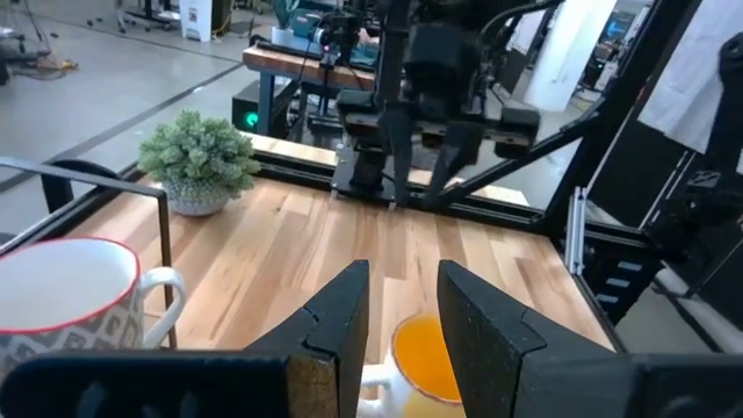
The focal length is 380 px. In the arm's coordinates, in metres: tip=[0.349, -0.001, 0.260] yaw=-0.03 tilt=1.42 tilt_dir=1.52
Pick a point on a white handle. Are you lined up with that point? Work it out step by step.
White handle: pixel (375, 377)
Where the gripper would land if lowered vertically: below the picture
Gap right in the picture ≈ 0.026 m
Gap up in the picture ≈ 0.110 m
Picture right, in the arm's axes = (cos(yaw), sin(yaw)) = (cos(-0.03), sin(-0.03)) = (1.000, -0.030)
Picture up, in the arm's axes = (-sin(yaw), cos(yaw)) = (0.030, 1.000)
Move = gap right · picture right + gap up · picture up = 0.026 · (1.000, -0.030) + 0.110 · (0.030, 1.000) = (0.029, 0.109) m
Goal = tip + move = (0.349, -0.001) + (0.029, 0.109) = (0.378, 0.108) m
Distance to move = √(0.029² + 0.109²) = 0.113 m
Lined up (within 0.02 m)? 0.113 ≥ 0.02, so no
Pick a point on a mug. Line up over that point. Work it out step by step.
Mug: pixel (76, 286)
Where the gripper would land if lowered vertically: below the picture
Gap right in the picture ≈ -0.183 m
Gap up in the picture ≈ 0.101 m
Picture right, in the arm's axes = (cos(yaw), sin(yaw)) = (cos(-0.03), sin(-0.03)) = (1.000, -0.030)
Picture up, in the arm's axes = (-sin(yaw), cos(yaw)) = (0.030, 1.000)
Move = gap right · picture right + gap up · picture up = -0.183 · (1.000, -0.030) + 0.101 · (0.030, 1.000) = (-0.180, 0.106) m
Goal = tip + move = (0.349, -0.001) + (-0.180, 0.106) = (0.169, 0.105) m
Distance to move = √((-0.180)² + 0.106²) = 0.209 m
Already lined up (within 0.02 m)? 0.209 ≥ 0.02, so no
